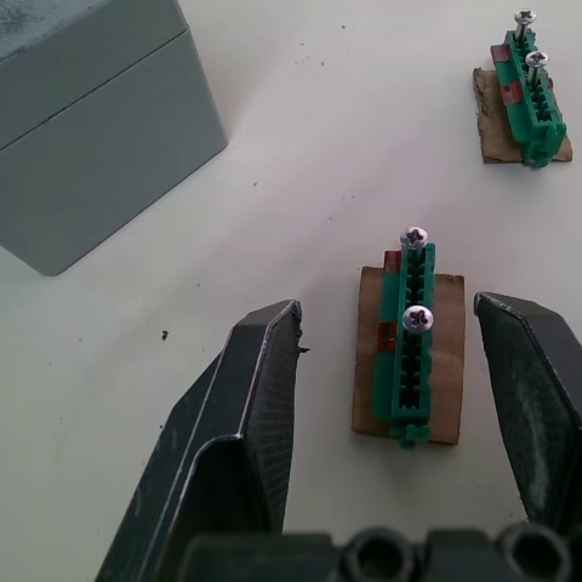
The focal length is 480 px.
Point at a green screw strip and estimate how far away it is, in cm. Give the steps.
Location: (409, 329)
Edges: (400, 444), (406, 249)
Span in the image = √((406 − 400)² + (444 − 249)²) = 195 px
Physical span ≈ 4.4 cm
Distance = focal length × physical span / span in the image = 480 × 4.4 / 195 = 10.8 cm
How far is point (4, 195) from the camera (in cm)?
10.8
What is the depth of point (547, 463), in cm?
6.7
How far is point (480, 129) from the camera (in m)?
0.148
